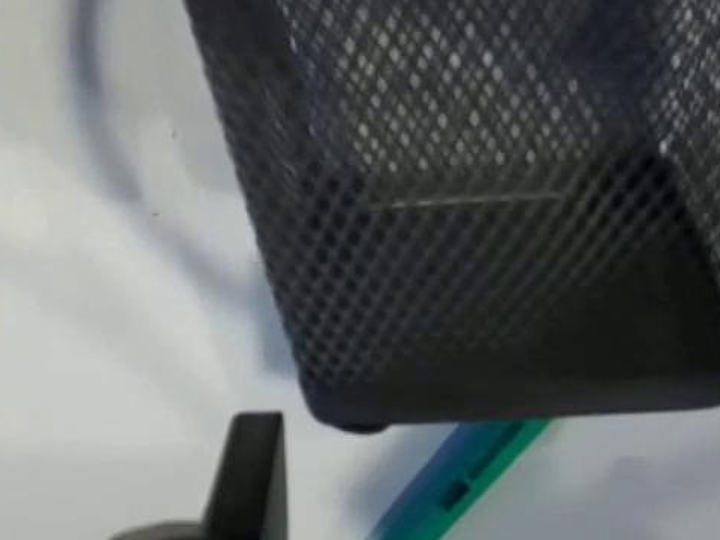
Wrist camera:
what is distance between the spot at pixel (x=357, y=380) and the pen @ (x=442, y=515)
Roughly 10.1 centimetres in a straight line.

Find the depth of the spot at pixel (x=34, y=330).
The camera is 24.5 centimetres from the spot at pixel (x=34, y=330).

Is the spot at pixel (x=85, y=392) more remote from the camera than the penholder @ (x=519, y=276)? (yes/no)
yes

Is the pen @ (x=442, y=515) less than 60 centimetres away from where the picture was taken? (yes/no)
yes

